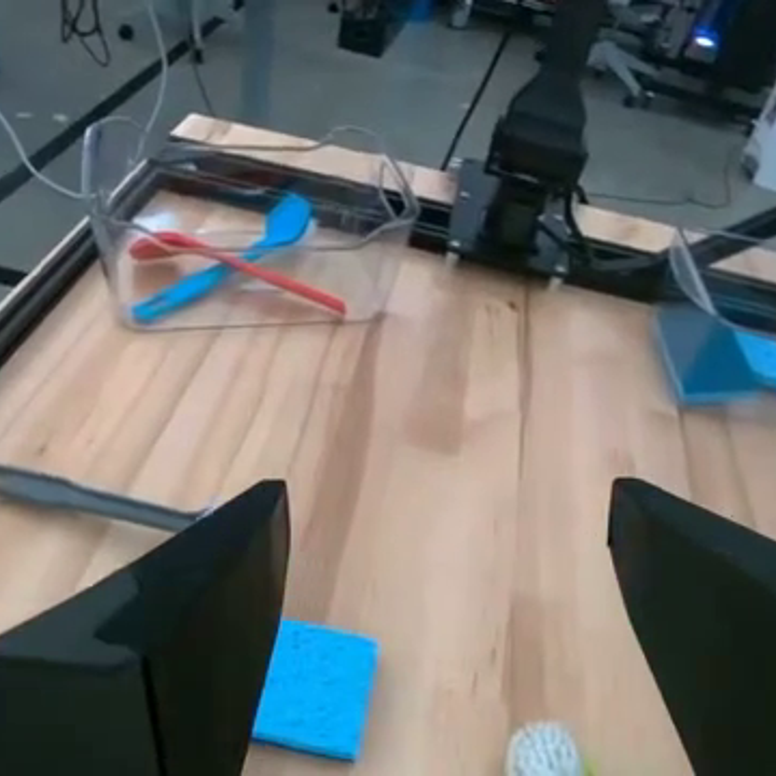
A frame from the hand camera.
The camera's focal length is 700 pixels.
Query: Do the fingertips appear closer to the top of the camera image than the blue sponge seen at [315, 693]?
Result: Yes.
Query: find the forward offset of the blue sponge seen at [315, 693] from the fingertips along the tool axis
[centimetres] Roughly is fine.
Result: About 19 centimetres.
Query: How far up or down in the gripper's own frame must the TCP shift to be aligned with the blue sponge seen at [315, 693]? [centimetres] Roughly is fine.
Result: It's 21 centimetres down in the gripper's frame.
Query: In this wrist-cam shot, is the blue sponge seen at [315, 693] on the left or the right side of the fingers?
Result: Hmm, left.
